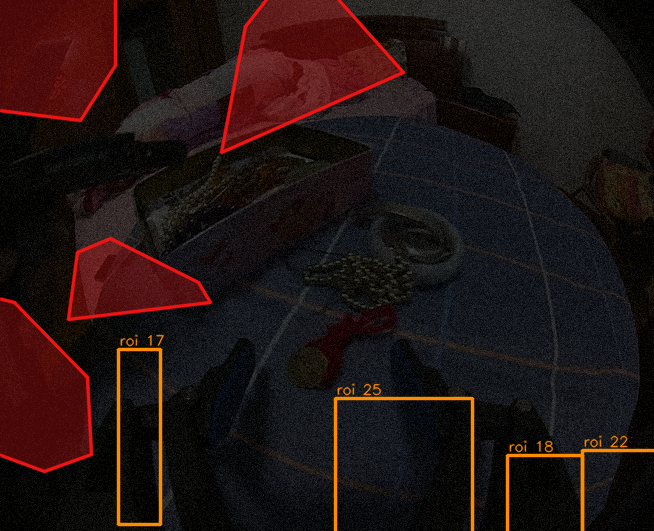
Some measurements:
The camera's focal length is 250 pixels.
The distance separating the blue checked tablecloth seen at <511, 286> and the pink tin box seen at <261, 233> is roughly 19 cm.
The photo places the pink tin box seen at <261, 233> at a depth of 16 cm.
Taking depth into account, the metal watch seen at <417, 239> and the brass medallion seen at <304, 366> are 12 cm apart.
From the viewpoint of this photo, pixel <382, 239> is 17 cm away.
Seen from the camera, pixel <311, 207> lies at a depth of 18 cm.
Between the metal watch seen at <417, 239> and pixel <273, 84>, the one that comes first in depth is the metal watch seen at <417, 239>.
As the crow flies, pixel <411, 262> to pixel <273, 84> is 104 cm.
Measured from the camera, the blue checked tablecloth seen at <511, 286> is 15 cm away.
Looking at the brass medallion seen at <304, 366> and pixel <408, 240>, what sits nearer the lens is the brass medallion seen at <304, 366>.
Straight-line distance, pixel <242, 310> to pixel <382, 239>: 11 cm.
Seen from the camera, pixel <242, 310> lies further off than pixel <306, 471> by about 6 cm.
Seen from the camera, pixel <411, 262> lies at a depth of 15 cm.
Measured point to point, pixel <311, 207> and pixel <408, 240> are 8 cm apart.
